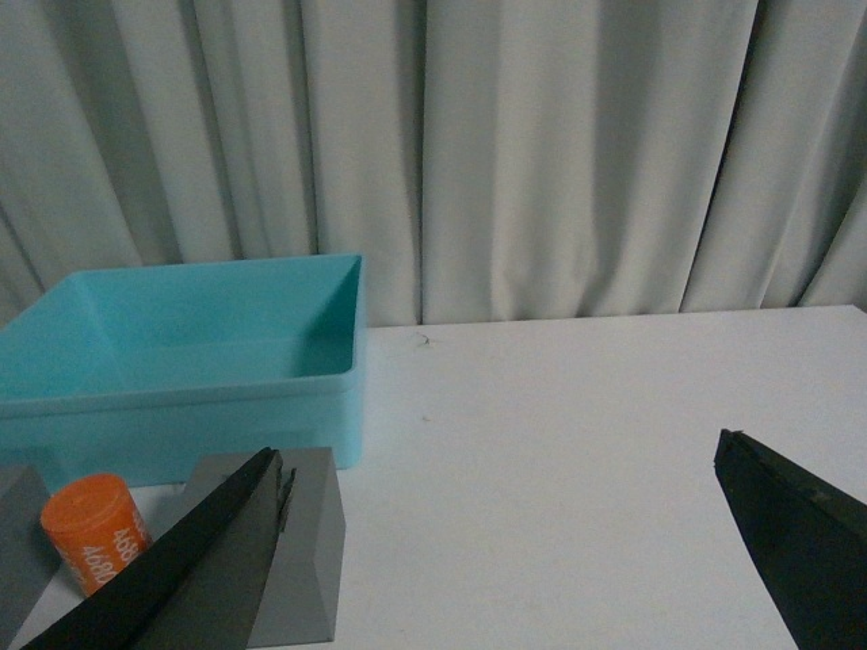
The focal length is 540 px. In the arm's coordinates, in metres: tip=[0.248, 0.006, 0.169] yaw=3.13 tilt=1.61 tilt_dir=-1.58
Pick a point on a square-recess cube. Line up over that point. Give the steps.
Square-recess cube: pixel (305, 555)
Spot straight below the gripper: below the picture
Offset right in the picture ≈ -0.082 m
Offset up in the picture ≈ 0.121 m
Picture right, in the arm's axes = (cos(yaw), sin(yaw)) = (cos(3.13), sin(3.13)) = (-1.000, 0.012)
Picture up, in the arm's axes = (-sin(yaw), cos(yaw)) = (-0.012, -1.000)
Move = offset right × picture right + offset up × picture up = -0.082 × (-1.000, 0.012) + 0.121 × (-0.012, -1.000) = (0.081, -0.122) m
Goal = tip + move = (0.248, 0.006) + (0.081, -0.122) = (0.329, -0.116) m
Distance to move = √(0.081² + (-0.122)²) = 0.146 m
Lined up to begin with (within 0.02 m)? 0.146 ≥ 0.02, so no
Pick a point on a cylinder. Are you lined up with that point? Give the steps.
Cylinder: pixel (95, 532)
Spot straight below the gripper: below the picture
Offset right in the picture ≈ -0.212 m
Offset up in the picture ≈ 0.143 m
Picture right, in the arm's axes = (cos(yaw), sin(yaw)) = (cos(3.13), sin(3.13)) = (-1.000, 0.012)
Picture up, in the arm's axes = (-sin(yaw), cos(yaw)) = (-0.012, -1.000)
Move = offset right × picture right + offset up × picture up = -0.212 × (-1.000, 0.012) + 0.143 × (-0.012, -1.000) = (0.210, -0.146) m
Goal = tip + move = (0.248, 0.006) + (0.210, -0.146) = (0.458, -0.140) m
Distance to move = √(0.210² + (-0.146)²) = 0.256 m
Lined up (within 0.02 m)? 0.256 ≥ 0.02, so no
